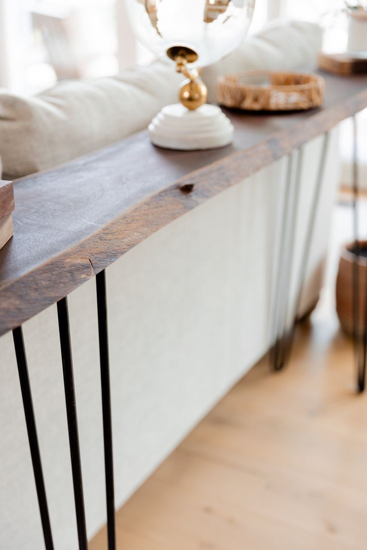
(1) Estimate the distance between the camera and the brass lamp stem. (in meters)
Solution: 1.78
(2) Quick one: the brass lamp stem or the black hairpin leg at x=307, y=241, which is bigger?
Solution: black hairpin leg
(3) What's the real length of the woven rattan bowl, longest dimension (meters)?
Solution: 0.23
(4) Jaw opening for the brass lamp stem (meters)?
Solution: 0.05
